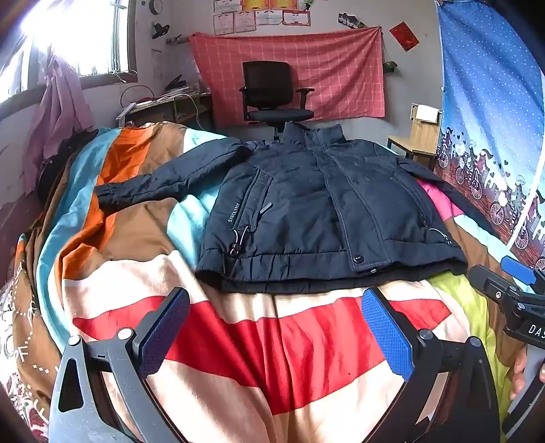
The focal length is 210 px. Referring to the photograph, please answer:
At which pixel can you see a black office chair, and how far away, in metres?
(273, 95), 1.529 metres

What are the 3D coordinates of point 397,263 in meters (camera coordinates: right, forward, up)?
(0.193, 0.283, -0.053)

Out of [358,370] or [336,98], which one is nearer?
[358,370]

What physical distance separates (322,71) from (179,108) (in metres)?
1.417

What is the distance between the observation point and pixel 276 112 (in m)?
1.424

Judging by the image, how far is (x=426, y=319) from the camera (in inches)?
8.83

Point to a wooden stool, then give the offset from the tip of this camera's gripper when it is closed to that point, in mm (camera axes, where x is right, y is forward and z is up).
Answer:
(416, 143), offset (1001, 1003, 645)

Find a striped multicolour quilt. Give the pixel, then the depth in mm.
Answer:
[255, 341], 216 mm

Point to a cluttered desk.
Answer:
[167, 106]

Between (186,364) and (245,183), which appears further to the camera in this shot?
(245,183)

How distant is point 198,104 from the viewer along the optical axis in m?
1.236

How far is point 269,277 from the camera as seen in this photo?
0.282m

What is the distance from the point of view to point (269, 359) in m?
0.194

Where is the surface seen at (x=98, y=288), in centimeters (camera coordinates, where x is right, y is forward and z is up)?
(-20.0, 17.0, -6.7)

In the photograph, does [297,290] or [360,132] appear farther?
[360,132]

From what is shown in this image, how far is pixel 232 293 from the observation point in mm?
278

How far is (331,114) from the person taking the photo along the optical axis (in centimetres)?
180.1

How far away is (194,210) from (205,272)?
0.559 feet

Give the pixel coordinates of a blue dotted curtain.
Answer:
(491,136)

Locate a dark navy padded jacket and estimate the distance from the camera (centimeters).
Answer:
(307, 204), 35.0 centimeters

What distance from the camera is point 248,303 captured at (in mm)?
270

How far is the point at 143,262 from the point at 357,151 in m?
0.681

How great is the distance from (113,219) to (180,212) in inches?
6.70
